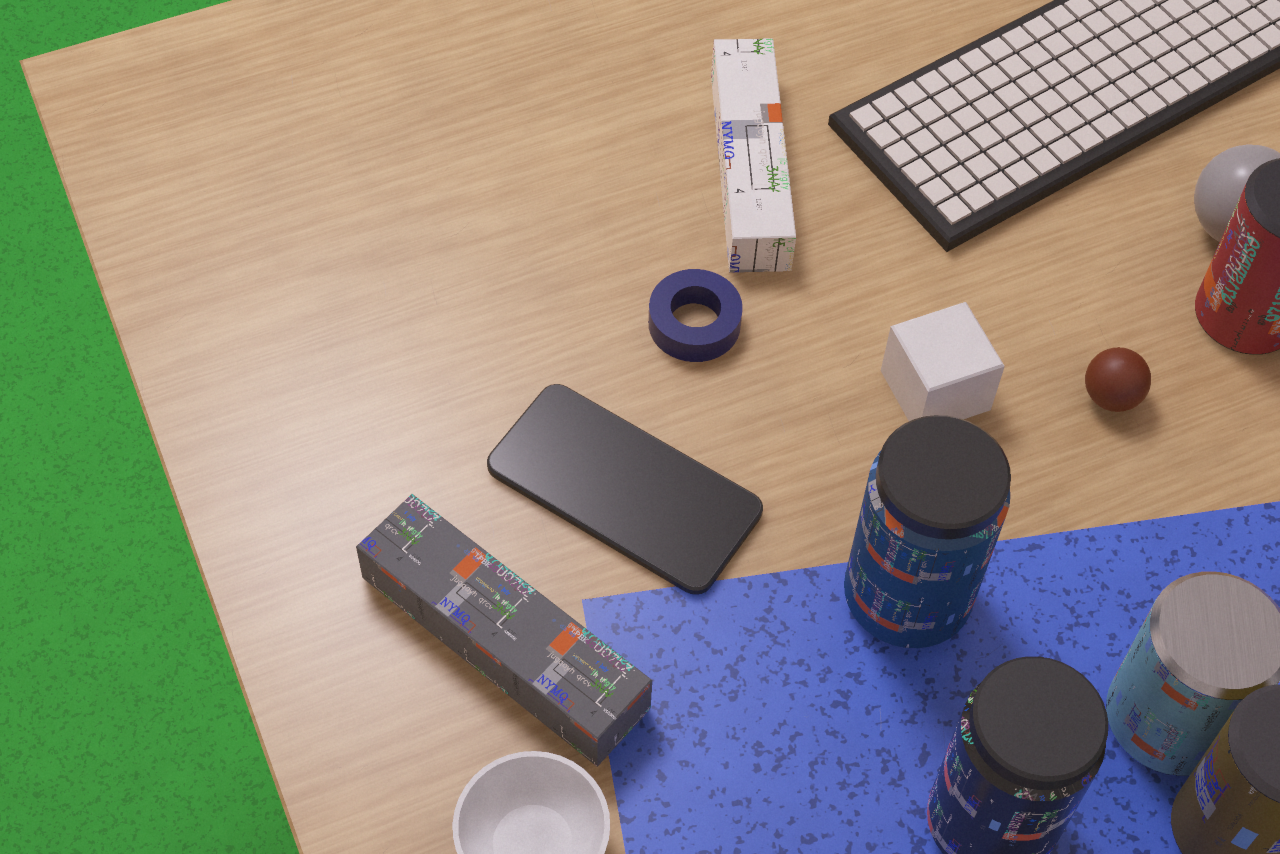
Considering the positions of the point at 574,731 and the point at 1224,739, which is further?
the point at 574,731

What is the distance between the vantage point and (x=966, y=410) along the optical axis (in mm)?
1200

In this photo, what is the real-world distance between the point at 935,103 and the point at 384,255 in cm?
38.8

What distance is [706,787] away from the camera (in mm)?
1077

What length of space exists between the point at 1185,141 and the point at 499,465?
0.532 meters

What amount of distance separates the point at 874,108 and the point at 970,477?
390mm

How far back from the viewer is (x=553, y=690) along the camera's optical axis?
1.063 metres

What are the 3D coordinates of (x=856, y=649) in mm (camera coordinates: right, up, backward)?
(125, -128, -1124)

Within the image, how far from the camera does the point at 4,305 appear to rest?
2.333 meters

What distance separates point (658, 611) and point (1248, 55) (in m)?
0.594

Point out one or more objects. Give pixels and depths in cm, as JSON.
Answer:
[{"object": "box", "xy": [752, 156], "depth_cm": 127.1}, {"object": "block", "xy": [942, 365], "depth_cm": 116.9}]

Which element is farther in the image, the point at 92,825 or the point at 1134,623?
the point at 92,825

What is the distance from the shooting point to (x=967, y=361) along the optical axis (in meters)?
1.171

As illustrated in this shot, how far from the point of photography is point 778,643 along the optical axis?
112.5 centimetres

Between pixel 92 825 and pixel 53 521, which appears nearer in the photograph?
pixel 92 825

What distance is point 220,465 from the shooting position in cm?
118.0

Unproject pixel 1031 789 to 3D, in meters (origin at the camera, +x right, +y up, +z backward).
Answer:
(0.190, -0.176, -0.948)

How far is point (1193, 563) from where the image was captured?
1.159 m
